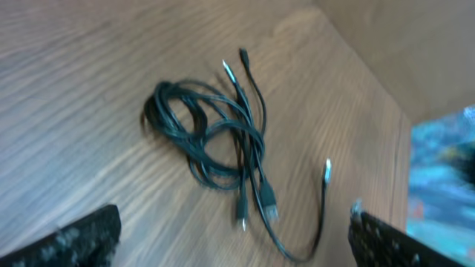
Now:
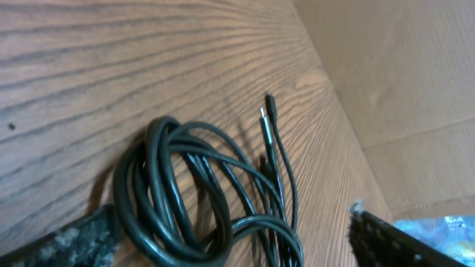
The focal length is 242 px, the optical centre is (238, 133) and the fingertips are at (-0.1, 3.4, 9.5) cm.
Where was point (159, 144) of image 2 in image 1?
[159, 94]
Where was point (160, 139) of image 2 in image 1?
[160, 92]
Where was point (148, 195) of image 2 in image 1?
[162, 115]
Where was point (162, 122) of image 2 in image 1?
[161, 85]
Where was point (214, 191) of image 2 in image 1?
[199, 113]
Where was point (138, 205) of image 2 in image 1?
[159, 119]
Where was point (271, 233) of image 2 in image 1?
[243, 133]
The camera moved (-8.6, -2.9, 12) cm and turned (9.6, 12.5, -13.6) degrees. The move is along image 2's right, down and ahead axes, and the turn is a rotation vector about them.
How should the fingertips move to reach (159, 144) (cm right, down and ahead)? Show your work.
Match in image 1: (159, 94)
Lens distortion: small
Without the rotation = (159, 94) rotated by (-9.6, -12.5, 13.6) degrees = (106, 108)
Parallax in x = 106 − 159 = -53 px
Pixels from centre = 106 − 238 = -132 px
Depth = (focal length × move right − pixels from centre × move ahead) ÷ parallax = (242 × (-8.6) − (-132) × 12) ÷ (-53) = (-2081.2 − (-1584)) ÷ (-53) = -497.2 ÷ (-53) = 9.4 cm
Right of the camera = (x − centre x) × depth ÷ focal length = (159 − 238) × 9.4 ÷ 242 = -3.1 cm
Down from the camera = (y − centre y) × depth ÷ focal length = (144 − 133) × 9.4 ÷ 242 = 0.4 cm
From the fingertips = (right, down, depth) − fingertips = (-3.1, 0.4, 9.4) − (-0.1, 3.4, 9.5) = (-3.0, -3.0, -0.1) cm
Between the fingers? no
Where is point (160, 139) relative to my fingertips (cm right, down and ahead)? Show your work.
Match in image 1: (160, 92)
Lens distortion: small
Without the rotation = (160, 92) rotated by (-9.6, -12.5, 13.6) degrees = (108, 106)
Parallax in x = 108 − 160 = -52 px
Pixels from centre = 108 − 238 = -130 px
Depth = (focal length × move right − pixels from centre × move ahead) ÷ parallax = (242 × (-8.6) − (-130) × 12) ÷ (-52) = (-2081.2 − (-1560)) ÷ (-52) = -521.2 ÷ (-52) = 10.0 cm
Right of the camera = (x − centre x) × depth ÷ focal length = (160 − 238) × 10.0 ÷ 242 = -3.2 cm
Down from the camera = (y − centre y) × depth ÷ focal length = (139 − 133) × 10.0 ÷ 242 = 0.2 cm
From the fingertips = (right, down, depth) − fingertips = (-3.2, 0.2, 10.0) − (-0.1, 3.4, 9.5) = (-3.1, -3.2, 0.5) cm
Between the fingers? no
